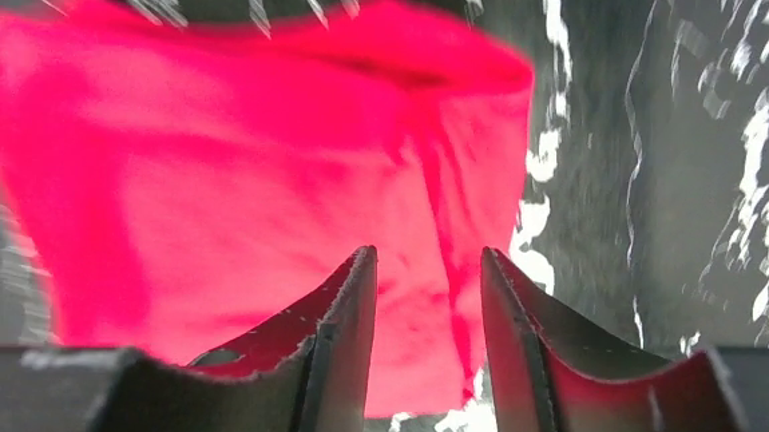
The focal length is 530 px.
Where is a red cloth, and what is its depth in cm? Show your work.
Position in the image: (197, 170)
Edges: (11, 201), (515, 205)
Size in pixels = √((515 - 11)² + (205 - 201)²) = 504 px
Physical size ≈ 24.2 cm
Distance = focal length · physical size / size in pixels = 530 · 24.2 / 504 = 25.4 cm
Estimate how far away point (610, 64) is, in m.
0.25
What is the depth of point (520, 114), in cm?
24.4
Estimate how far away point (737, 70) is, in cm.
24.9
